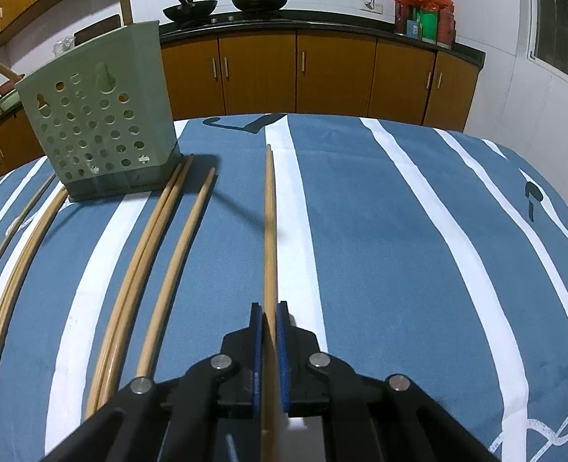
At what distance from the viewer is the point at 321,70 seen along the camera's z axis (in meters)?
1.130

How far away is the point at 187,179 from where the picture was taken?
0.214 m

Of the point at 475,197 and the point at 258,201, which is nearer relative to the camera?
the point at 258,201

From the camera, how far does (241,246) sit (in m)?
0.161

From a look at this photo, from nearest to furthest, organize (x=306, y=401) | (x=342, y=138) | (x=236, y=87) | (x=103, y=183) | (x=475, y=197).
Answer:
(x=306, y=401)
(x=103, y=183)
(x=475, y=197)
(x=342, y=138)
(x=236, y=87)

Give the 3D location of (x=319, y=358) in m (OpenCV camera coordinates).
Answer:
(0.012, 0.042, 0.078)

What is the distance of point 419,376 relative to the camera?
0.335 ft

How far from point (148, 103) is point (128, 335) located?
0.156m

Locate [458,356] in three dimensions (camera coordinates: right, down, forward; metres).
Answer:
(0.099, 0.067, 0.108)

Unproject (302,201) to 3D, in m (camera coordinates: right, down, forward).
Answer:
(0.014, -0.022, 0.193)

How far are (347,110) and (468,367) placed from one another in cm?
144.1

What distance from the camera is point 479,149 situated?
1.029ft

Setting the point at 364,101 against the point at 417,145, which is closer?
the point at 417,145

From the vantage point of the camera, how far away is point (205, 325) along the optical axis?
4.83 inches

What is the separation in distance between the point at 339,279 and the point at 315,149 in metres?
0.156

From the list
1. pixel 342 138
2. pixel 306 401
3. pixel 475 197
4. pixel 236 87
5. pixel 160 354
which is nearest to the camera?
pixel 306 401

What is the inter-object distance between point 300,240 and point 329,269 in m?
0.028

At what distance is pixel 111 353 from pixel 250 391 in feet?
0.292

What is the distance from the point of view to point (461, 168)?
258 mm

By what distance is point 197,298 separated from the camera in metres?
0.134

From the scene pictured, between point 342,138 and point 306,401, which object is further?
point 342,138

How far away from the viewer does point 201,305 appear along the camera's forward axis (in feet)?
0.428
